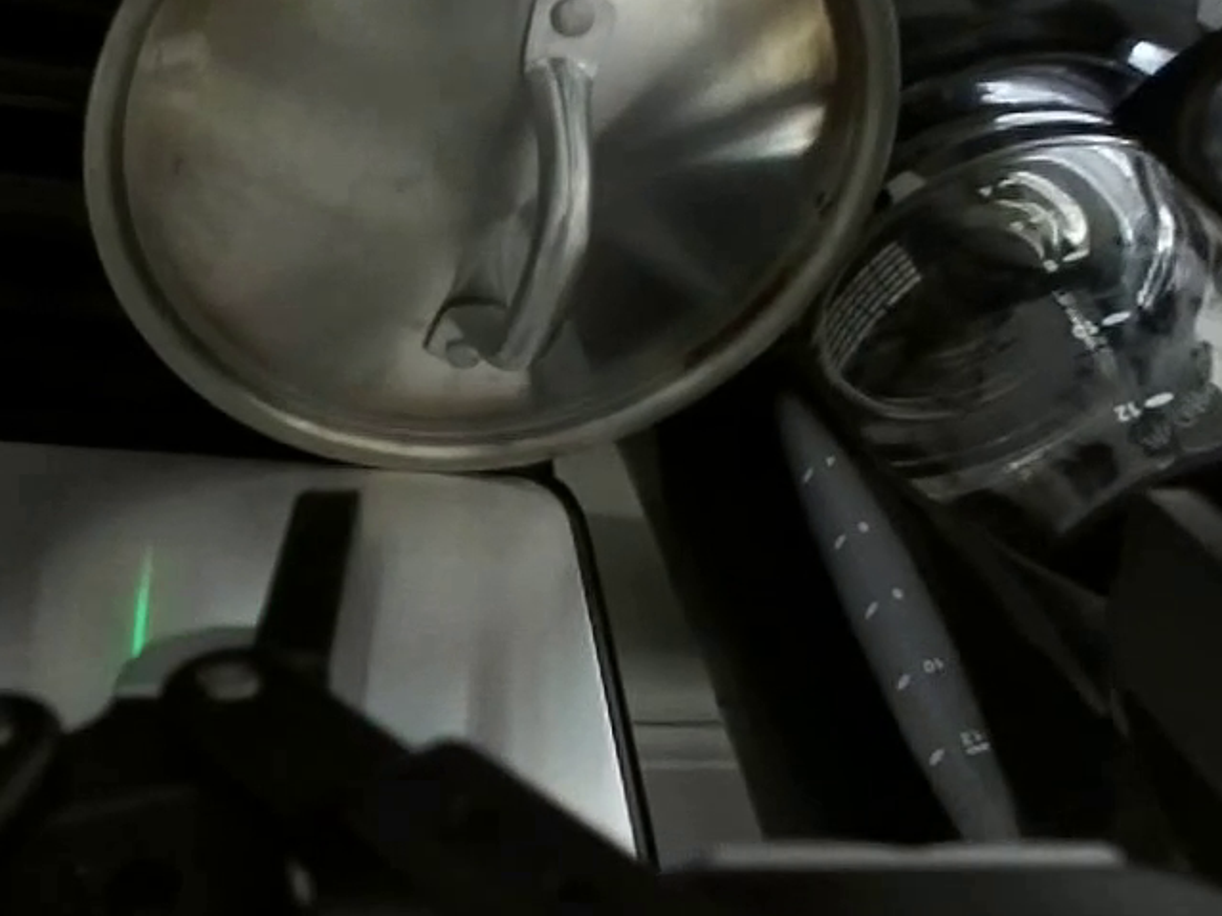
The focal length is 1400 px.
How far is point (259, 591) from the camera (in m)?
0.355
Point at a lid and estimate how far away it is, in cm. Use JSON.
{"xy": [394, 140], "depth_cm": 31.6}
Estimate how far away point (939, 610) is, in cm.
33.4
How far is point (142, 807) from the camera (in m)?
0.111
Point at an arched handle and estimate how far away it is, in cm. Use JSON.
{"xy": [563, 207], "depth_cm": 29.7}
